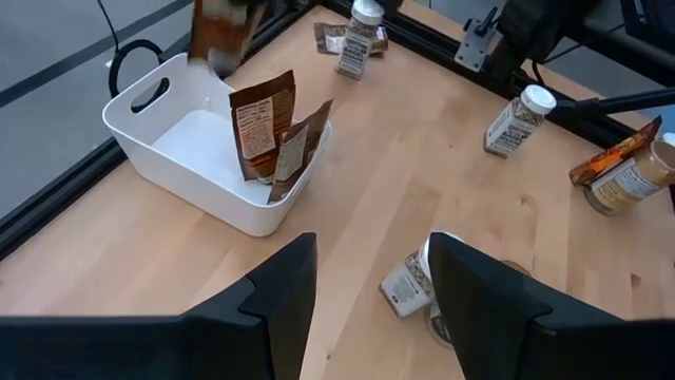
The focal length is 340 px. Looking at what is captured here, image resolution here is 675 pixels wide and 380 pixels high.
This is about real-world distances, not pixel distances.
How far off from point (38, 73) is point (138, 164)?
159.0 centimetres

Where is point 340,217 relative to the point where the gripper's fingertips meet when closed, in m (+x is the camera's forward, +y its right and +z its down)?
(0.298, -0.010, 0.010)

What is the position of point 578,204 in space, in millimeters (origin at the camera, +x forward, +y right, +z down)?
(519, 365, 17)

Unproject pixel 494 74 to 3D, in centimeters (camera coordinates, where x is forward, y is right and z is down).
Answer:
(61.0, 27.6, -21.4)

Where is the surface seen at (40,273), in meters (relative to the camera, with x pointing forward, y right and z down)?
(0.301, -0.267, 0.072)

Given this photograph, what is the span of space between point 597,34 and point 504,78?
1.191 ft

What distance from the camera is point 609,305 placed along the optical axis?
0.43 m

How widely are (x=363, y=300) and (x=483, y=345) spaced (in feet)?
0.97

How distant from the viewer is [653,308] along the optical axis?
0.44 m

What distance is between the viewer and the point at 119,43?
5.295 feet

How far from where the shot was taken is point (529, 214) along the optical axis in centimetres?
48.3

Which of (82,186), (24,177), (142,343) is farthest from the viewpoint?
(24,177)

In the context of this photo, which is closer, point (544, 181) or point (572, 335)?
point (572, 335)

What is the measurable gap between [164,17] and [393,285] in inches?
79.27

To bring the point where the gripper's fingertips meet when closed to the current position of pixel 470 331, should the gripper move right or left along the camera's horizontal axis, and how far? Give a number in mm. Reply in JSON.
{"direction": "right", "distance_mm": 20}

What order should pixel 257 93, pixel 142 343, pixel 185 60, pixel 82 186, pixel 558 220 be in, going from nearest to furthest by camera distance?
pixel 142 343 < pixel 257 93 < pixel 82 186 < pixel 185 60 < pixel 558 220

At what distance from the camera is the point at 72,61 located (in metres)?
1.50

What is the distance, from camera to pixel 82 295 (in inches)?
11.84

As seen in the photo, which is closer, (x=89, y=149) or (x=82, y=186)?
(x=82, y=186)

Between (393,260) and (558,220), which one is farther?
(558,220)

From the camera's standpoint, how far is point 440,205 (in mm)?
454

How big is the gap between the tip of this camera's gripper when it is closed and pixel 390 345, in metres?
0.27

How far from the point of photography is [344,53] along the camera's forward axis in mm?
519

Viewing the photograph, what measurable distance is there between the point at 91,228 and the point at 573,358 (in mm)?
399

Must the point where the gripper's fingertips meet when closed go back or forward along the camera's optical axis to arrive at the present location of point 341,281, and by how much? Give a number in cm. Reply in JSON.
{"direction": "forward", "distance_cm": 25.5}

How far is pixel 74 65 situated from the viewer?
1492 mm

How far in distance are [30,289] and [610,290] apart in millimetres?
641
